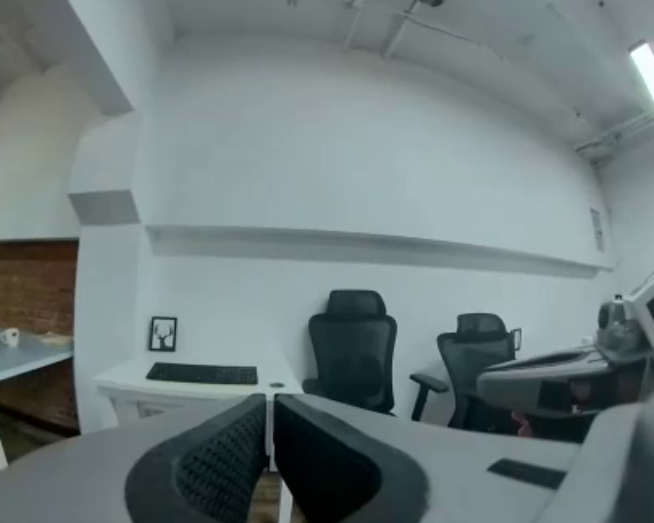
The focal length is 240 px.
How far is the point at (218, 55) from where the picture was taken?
It's about 1.36 metres away.

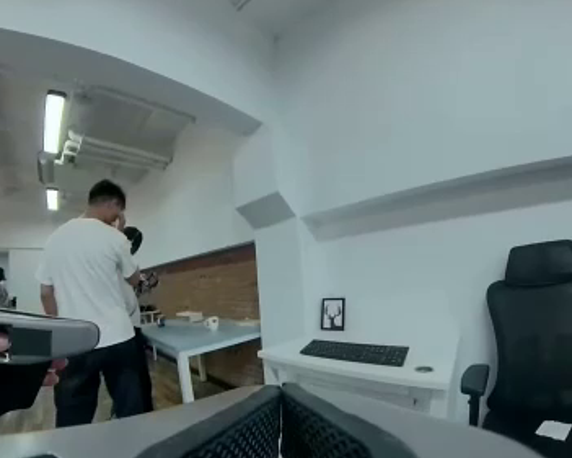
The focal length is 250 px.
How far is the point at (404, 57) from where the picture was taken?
It's about 1.17 metres away.

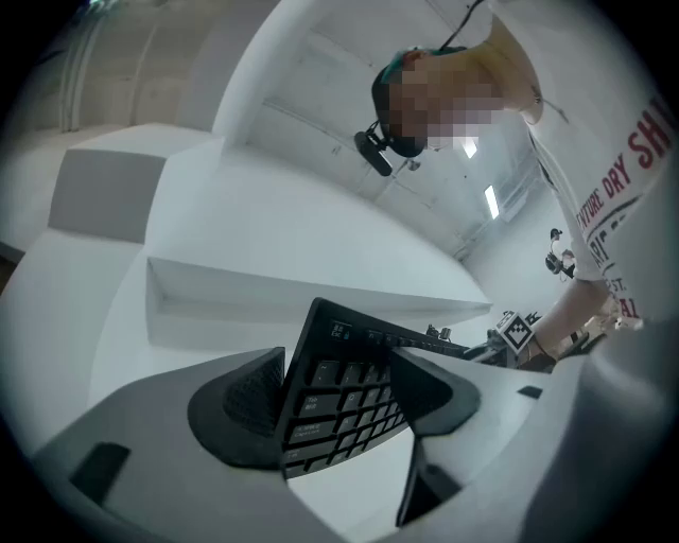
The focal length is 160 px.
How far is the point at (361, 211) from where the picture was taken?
It's about 1.36 metres away.

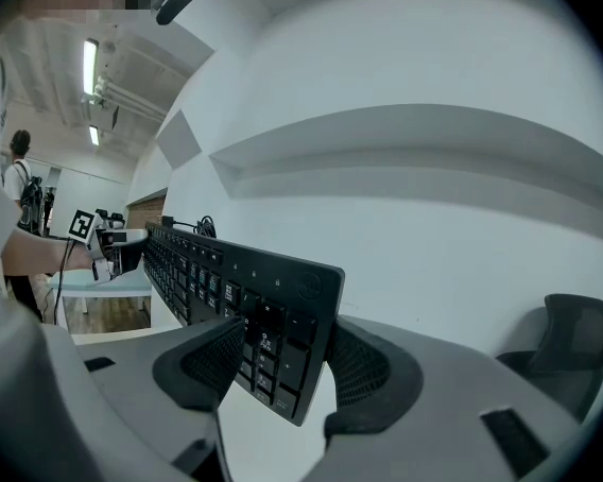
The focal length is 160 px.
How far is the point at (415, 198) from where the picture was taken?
It's about 0.35 metres away.

